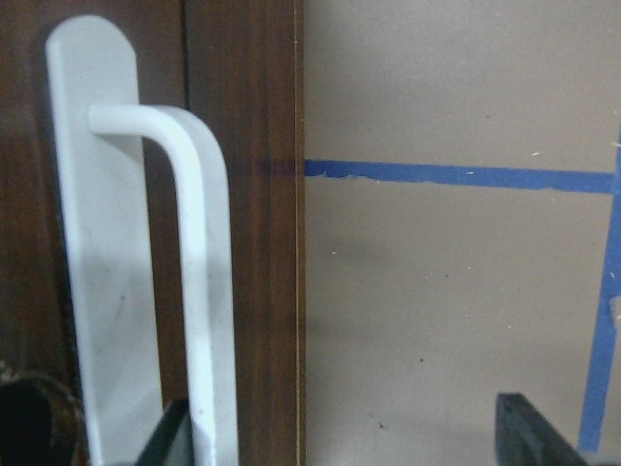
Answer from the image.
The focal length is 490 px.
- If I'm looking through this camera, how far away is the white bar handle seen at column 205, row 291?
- 12.2 centimetres
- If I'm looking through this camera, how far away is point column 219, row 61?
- 18.8 centimetres
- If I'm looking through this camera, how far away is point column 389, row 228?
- 27.1 centimetres
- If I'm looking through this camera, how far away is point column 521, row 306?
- 25.5 centimetres
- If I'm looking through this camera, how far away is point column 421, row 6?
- 24.3 centimetres
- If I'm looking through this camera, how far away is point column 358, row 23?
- 25.5 centimetres
